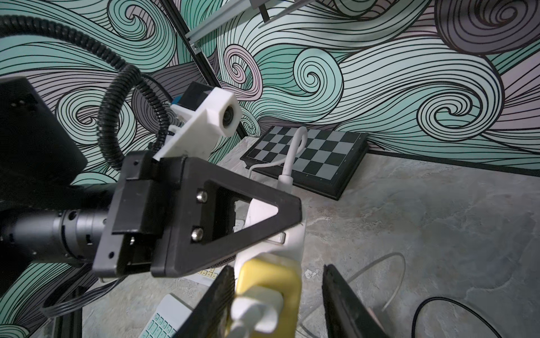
Sideways move to line up with the chessboard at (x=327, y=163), please.
=> 0.123 meters to the right
Estimate the camera's range to the chessboard.
=> 0.458 meters
